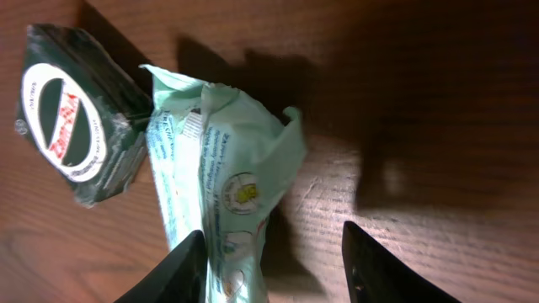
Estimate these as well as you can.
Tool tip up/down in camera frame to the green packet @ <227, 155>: up
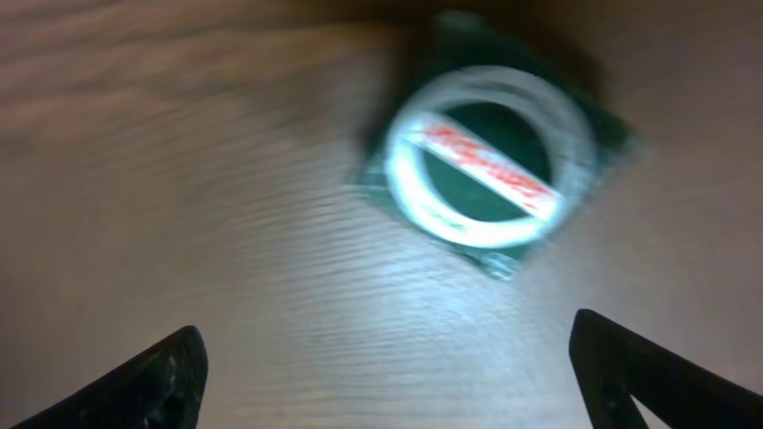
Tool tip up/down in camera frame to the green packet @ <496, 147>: up
